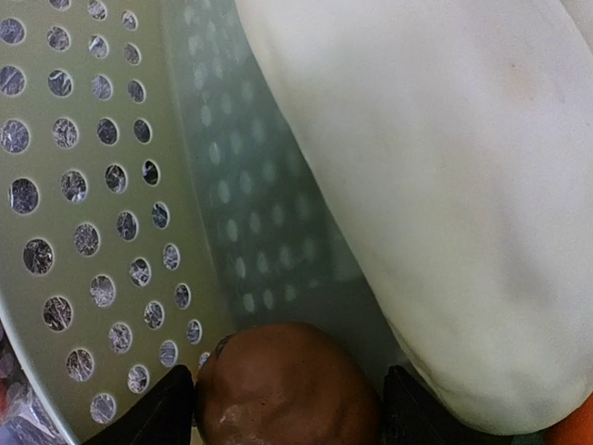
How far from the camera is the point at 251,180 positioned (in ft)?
0.365

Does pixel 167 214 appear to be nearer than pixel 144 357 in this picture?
No

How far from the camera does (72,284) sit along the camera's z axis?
6.8cm

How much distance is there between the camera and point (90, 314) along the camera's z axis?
0.071m

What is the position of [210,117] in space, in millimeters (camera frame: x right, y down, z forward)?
(-29, -39, 111)

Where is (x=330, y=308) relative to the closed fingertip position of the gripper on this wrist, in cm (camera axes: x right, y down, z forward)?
(1.5, -2.1, 1.9)

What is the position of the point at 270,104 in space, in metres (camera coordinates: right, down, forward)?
(-0.006, -0.040, 0.103)

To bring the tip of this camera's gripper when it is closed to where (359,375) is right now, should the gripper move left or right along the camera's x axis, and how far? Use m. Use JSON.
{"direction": "right", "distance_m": 0.021}

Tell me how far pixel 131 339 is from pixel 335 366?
6.0cm

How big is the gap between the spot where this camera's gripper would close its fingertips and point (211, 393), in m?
0.027

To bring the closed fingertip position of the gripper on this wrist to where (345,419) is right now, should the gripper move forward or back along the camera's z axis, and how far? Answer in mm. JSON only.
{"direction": "back", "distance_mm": 20}

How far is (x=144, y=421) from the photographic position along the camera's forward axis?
0.199 ft

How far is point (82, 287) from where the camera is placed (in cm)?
7.0

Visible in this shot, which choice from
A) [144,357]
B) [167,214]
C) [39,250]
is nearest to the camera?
[39,250]

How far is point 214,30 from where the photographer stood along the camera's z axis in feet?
0.337

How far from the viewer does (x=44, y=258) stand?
0.061m

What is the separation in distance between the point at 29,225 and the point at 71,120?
33 mm

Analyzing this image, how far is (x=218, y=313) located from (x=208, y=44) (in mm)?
105

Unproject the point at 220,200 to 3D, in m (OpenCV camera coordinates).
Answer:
(-0.025, -0.008, 0.117)

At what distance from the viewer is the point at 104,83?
3.32 inches

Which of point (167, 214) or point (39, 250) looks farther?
point (167, 214)

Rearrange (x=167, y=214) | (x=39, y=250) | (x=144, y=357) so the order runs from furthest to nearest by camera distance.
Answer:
1. (x=167, y=214)
2. (x=144, y=357)
3. (x=39, y=250)

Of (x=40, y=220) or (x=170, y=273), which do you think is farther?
(x=170, y=273)

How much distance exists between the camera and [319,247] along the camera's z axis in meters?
0.108

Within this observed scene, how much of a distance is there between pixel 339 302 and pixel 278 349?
3.6 cm

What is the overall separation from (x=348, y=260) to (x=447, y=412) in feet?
0.192
